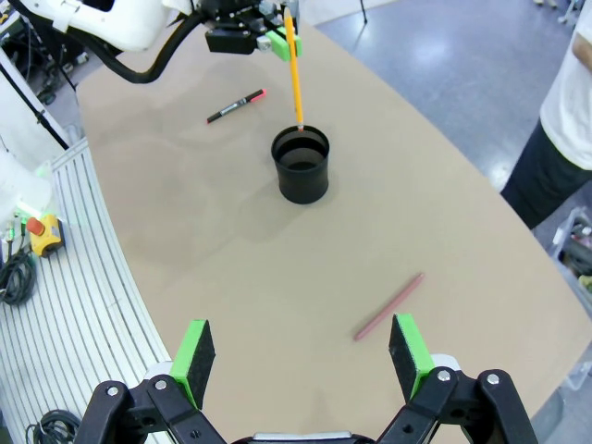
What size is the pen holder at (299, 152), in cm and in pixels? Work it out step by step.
True size: about 11.3 cm
Edges: (300, 131), (300, 203)
Apparent size = 203 - 131 = 72 px
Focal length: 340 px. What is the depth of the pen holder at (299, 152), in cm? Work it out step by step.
Distance from the camera = focal length * true size / apparent size = 340 * 11.3 / 72 = 53.4 cm
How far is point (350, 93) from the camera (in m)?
0.627
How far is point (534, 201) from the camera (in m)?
0.846
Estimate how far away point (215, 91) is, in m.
0.657
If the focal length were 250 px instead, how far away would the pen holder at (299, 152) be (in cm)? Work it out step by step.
Distance from the camera = focal length * true size / apparent size = 250 * 11.3 / 72 = 39.2 cm
